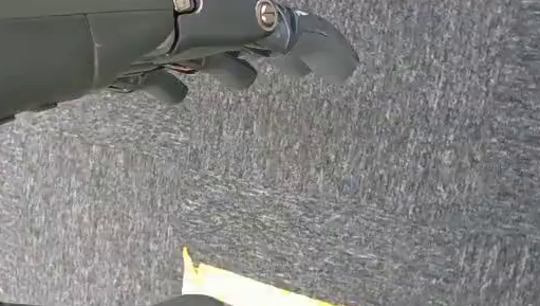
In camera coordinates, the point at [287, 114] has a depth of 78.5 centimetres.
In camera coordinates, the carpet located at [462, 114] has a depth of 66.7 centimetres.
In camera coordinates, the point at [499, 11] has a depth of 64.6 centimetres.
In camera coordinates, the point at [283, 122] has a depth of 78.8 centimetres.
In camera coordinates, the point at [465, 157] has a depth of 66.5 centimetres.
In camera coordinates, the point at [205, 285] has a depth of 86.9 centimetres.
